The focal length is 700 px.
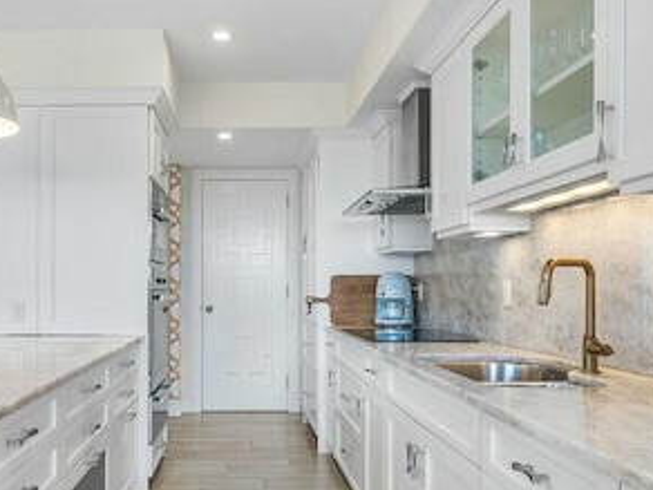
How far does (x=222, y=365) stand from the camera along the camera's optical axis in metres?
6.36

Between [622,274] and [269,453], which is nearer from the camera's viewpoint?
[622,274]

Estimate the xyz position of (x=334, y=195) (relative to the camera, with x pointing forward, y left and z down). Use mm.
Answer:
(5002, -58, -337)

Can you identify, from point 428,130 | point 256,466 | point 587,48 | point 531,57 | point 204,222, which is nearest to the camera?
point 587,48

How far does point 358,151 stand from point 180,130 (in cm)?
127

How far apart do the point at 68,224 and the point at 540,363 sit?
277 centimetres

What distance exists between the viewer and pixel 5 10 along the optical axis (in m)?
3.75

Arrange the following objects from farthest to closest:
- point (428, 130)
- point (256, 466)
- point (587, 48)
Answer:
point (256, 466)
point (428, 130)
point (587, 48)

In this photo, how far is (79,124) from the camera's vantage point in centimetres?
406

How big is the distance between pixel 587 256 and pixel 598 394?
0.76 metres

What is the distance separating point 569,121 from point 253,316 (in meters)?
4.73

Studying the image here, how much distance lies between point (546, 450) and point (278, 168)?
5349mm

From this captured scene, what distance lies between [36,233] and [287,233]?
9.05ft

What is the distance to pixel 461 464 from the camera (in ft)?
6.08

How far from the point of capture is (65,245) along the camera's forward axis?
4.01 meters

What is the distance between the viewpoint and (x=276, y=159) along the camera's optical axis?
6163 millimetres

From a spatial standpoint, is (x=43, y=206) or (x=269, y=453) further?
(x=269, y=453)

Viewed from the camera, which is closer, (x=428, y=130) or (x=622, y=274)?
(x=622, y=274)

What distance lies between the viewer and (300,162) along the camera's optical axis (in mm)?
6165

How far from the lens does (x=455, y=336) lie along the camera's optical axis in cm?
366

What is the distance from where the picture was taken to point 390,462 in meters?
2.75

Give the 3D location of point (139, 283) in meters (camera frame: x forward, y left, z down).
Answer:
(3.99, 1.05, 0.22)

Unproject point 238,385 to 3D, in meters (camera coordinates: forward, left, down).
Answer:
(6.37, 0.80, 1.29)
